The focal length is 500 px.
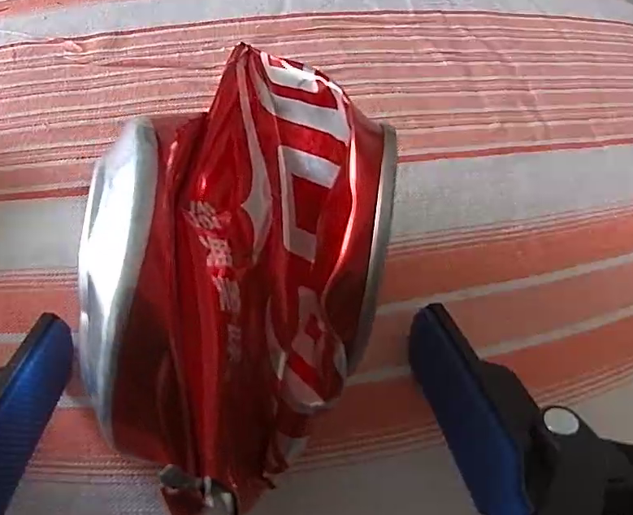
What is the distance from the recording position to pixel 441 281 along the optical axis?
0.135 m

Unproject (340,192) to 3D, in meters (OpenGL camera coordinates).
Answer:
(0.004, 0.011, -0.088)

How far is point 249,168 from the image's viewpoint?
0.279 feet

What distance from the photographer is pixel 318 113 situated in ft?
0.305

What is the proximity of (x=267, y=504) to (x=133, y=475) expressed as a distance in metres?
0.031

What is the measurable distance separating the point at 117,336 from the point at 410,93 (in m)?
0.138

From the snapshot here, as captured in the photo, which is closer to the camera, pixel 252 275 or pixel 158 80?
pixel 252 275

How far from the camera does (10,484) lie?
73mm

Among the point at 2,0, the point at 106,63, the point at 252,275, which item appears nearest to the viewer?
the point at 252,275

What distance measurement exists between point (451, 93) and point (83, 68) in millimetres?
139

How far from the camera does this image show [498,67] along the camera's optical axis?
18.5cm

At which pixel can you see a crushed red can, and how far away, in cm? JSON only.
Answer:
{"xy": [238, 259], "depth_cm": 8.1}

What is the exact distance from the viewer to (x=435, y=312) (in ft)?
0.379

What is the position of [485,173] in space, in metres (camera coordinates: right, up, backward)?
(0.056, 0.026, -0.156)

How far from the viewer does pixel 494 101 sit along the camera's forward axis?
0.175 meters

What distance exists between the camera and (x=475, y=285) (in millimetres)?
136

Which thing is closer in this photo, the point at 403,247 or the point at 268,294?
the point at 268,294
